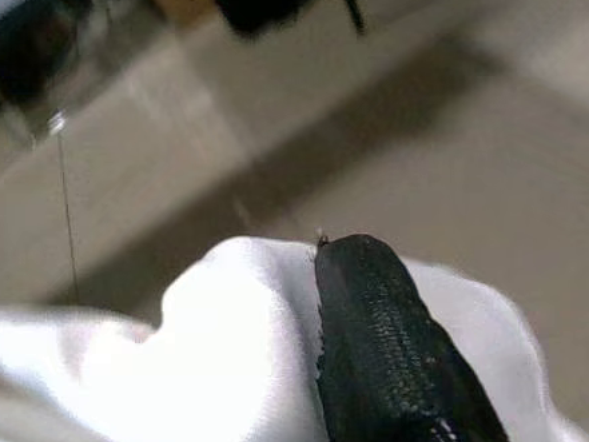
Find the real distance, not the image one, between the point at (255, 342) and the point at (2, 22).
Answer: About 537 millimetres
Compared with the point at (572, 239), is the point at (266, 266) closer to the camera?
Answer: Yep
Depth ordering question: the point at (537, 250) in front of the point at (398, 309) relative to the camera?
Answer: Nope
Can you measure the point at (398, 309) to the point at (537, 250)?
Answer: About 905 millimetres
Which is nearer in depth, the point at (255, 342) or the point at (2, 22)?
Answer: The point at (255, 342)
